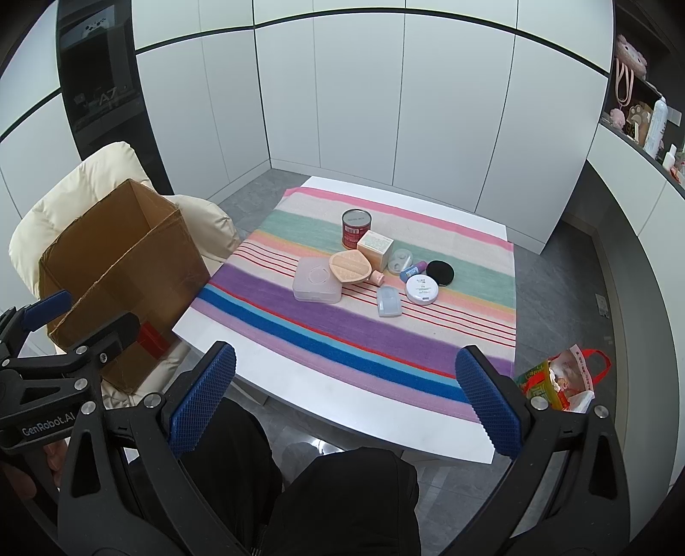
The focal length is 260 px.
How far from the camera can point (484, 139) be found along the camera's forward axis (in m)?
0.951

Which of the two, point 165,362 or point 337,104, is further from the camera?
point 337,104

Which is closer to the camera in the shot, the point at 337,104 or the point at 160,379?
the point at 160,379

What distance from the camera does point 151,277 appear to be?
329 mm

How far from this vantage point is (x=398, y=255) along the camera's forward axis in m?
0.487

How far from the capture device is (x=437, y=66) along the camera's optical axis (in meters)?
0.825

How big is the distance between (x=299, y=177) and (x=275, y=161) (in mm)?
253

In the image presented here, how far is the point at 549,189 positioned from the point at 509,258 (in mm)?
805

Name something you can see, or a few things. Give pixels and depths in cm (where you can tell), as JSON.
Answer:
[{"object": "small blue case", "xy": [387, 301], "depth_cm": 41.7}, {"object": "cream chair", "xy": [107, 184]}, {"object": "red can", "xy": [356, 229], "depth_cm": 47.4}, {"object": "black disc", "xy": [439, 272], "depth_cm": 46.2}, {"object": "beige box", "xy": [374, 249], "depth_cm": 44.3}, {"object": "white table", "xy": [334, 397], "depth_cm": 32.7}]

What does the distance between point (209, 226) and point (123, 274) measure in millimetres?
263

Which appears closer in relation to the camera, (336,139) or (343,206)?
(343,206)

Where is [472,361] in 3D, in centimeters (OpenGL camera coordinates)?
(5.1, -3.6, -9.0)

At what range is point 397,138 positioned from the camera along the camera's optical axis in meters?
1.183

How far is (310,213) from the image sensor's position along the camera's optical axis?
0.597m

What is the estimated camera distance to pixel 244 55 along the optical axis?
1.068 metres

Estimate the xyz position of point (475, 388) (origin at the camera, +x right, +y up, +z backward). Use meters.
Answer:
(0.051, -0.046, -0.085)

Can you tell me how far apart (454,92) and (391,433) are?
1211mm

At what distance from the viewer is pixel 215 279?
458 mm
